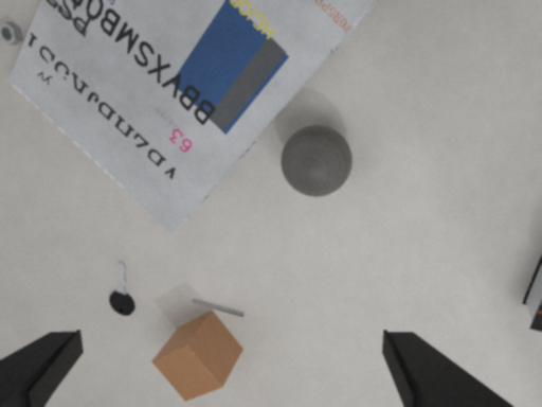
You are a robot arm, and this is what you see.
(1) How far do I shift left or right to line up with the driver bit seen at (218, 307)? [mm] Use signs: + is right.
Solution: -31
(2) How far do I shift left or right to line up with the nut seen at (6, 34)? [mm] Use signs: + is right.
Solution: -171
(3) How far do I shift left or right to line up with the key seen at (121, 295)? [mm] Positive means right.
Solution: -117
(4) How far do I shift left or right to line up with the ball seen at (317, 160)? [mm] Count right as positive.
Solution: +34
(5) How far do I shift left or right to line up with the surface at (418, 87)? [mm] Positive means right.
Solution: +88
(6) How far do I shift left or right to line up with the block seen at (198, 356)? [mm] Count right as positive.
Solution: -42
